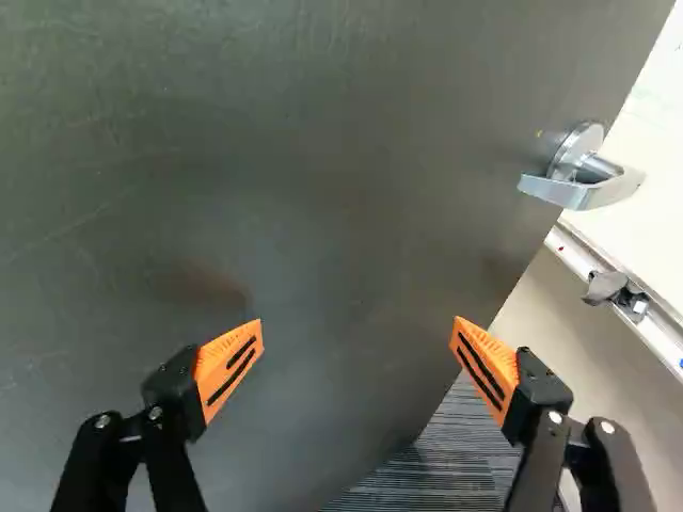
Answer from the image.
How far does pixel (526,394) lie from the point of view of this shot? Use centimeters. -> 10.8cm.
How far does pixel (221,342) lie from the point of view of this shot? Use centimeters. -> 14.6cm.
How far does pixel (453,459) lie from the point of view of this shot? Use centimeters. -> 90.3cm.
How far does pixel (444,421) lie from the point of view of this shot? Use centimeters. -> 99.9cm.
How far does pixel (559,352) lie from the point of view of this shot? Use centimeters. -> 93.5cm.
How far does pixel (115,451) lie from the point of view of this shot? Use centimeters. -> 9.8cm.
